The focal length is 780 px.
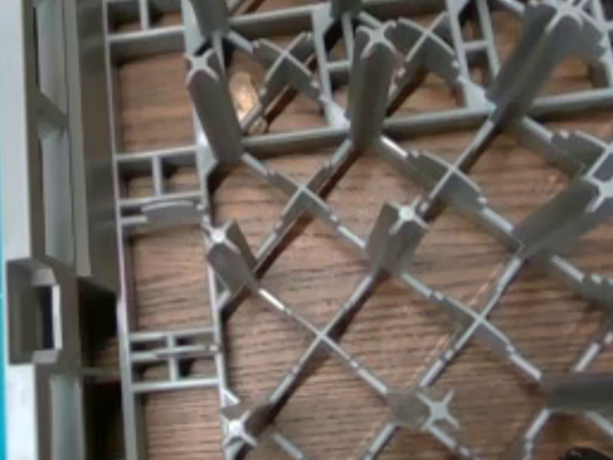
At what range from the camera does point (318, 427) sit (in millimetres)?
287

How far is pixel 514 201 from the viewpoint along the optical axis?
12.05 inches

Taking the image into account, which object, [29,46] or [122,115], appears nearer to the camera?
[29,46]

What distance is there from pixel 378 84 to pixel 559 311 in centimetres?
11.3

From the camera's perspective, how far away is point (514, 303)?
29.7 centimetres

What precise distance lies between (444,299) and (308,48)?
10.9 cm

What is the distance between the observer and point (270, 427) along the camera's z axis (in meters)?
0.286

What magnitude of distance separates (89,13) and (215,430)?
6.54 inches

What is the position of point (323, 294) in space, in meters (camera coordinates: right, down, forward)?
(0.005, 0.024, 0.297)

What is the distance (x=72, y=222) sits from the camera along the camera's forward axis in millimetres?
244

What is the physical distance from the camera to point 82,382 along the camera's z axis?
0.759 feet

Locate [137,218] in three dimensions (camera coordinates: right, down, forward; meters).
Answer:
(-0.065, -0.005, 0.293)

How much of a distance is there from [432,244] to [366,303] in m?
0.034

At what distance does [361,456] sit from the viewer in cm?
27.7

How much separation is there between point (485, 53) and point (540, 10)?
2.96 inches

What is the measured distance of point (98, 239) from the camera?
0.264 metres

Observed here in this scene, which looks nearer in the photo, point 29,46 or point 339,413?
point 29,46

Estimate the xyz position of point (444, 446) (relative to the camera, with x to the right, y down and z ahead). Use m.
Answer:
(0.046, 0.075, 0.283)

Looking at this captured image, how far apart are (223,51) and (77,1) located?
0.204 feet

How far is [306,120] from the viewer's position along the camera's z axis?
0.308 m
